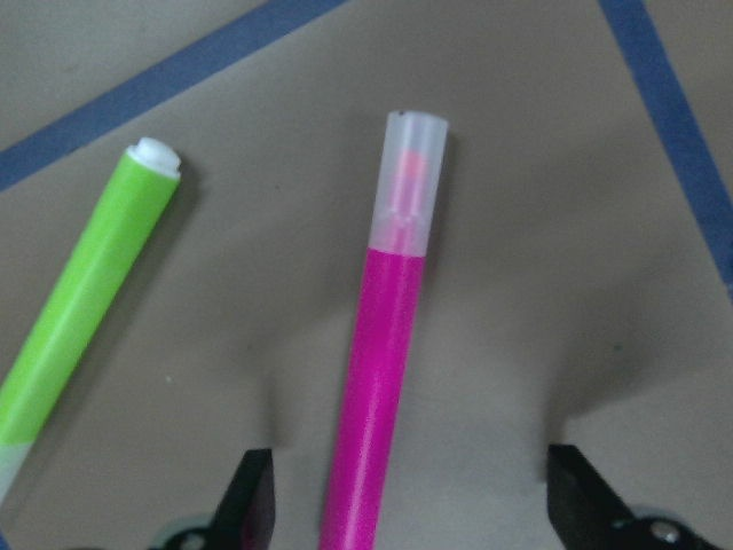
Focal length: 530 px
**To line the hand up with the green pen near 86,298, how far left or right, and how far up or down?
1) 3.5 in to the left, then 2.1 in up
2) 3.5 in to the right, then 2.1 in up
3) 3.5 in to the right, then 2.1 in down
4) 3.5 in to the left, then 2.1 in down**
1

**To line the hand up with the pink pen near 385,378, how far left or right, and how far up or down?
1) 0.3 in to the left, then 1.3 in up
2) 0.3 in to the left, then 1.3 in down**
1

